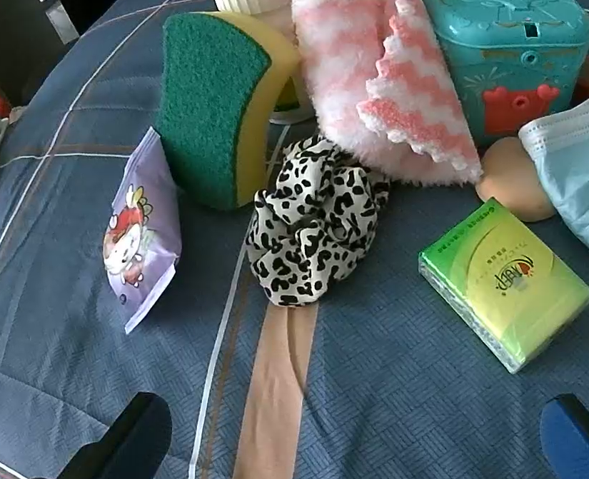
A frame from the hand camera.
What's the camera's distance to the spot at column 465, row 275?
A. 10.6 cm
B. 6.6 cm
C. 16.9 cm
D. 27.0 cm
C
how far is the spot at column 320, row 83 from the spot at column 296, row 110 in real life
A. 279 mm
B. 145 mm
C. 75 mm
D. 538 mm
C
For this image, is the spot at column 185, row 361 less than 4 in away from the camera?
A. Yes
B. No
B
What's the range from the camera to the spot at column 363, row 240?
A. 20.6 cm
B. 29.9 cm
A
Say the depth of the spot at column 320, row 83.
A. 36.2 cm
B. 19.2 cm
B
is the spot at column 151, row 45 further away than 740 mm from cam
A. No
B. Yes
A
